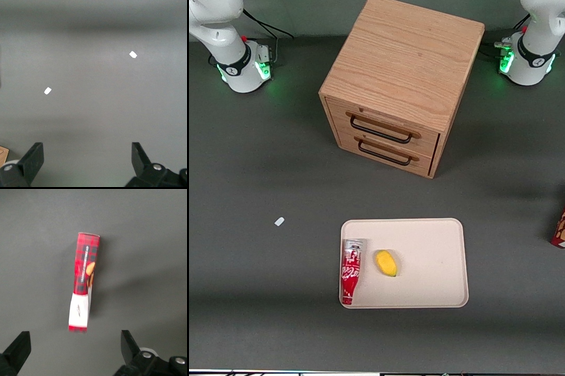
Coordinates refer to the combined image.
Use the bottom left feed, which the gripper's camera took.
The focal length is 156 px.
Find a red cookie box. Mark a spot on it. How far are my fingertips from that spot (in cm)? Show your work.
Where the fingertips would meet: at (74, 331), depth ≈ 16.3 cm
Red cookie box: at (84, 282), depth ≈ 30.5 cm
Forward = object depth − fingertip depth = 30.5 − 16.3 = 14.2 cm
Right of the fingertips ≈ 0.9 cm
Down from the fingertips ≈ -5.2 cm
Total distance = √(forward² + right² + down²) = √(14.2² + 0.9² + (-5.2)²) = 15.1 cm
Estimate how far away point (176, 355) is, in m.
0.450
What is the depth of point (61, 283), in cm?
41.8
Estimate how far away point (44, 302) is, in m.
0.434
